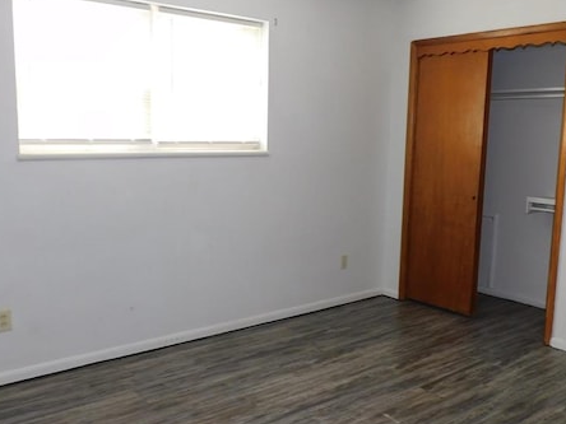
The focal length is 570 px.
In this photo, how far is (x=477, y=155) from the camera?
163 inches

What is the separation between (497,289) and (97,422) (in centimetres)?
357

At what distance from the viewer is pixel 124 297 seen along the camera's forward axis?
11.3 feet

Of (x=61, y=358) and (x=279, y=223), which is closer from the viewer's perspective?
(x=61, y=358)

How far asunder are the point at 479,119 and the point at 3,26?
312 centimetres

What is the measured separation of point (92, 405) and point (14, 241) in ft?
3.14

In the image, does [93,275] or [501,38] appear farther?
[501,38]

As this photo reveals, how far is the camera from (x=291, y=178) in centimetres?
415

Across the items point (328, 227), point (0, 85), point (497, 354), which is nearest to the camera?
point (0, 85)

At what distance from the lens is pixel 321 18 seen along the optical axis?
164 inches

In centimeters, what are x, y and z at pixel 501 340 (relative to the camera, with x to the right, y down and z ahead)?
(151, 89, 387)

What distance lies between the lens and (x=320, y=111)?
4255mm

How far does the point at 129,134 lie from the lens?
3416mm

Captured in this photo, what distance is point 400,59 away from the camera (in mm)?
4625

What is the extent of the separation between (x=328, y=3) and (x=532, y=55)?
1754mm

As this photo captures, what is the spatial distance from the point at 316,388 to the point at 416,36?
2890 mm

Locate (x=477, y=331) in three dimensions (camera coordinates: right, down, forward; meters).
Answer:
(1.40, 0.86, 4.04)

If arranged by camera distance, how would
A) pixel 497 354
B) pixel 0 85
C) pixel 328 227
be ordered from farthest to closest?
pixel 328 227 > pixel 497 354 > pixel 0 85

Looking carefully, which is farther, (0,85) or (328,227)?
(328,227)

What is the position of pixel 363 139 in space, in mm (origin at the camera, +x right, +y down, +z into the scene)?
(656, -588, 4570)

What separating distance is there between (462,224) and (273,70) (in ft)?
6.04

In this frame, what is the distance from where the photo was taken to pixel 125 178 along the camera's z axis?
3.36 m

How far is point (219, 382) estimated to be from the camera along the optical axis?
3.17 meters
